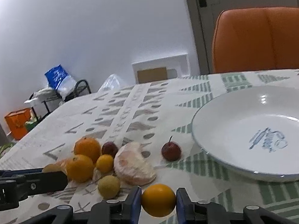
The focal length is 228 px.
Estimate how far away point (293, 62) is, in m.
0.67
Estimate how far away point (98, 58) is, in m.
1.82
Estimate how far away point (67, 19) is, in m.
1.67
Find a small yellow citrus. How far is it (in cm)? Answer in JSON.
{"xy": [104, 164], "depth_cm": 29.3}
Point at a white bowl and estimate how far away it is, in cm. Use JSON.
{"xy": [271, 132], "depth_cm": 28.6}
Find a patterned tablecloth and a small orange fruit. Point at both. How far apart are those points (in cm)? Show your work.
Patterned tablecloth: pixel (215, 180), depth ≈ 24.2 cm
Small orange fruit: pixel (159, 200), depth ≈ 12.8 cm
Offset across the image ≈ 6.2 cm
Depth offset = 24.2 - 12.8 = 11.4 cm
Straight-line distance = √(offset across the image² + depth offset²) = √(6.2² + 11.4²) = 13.0 cm
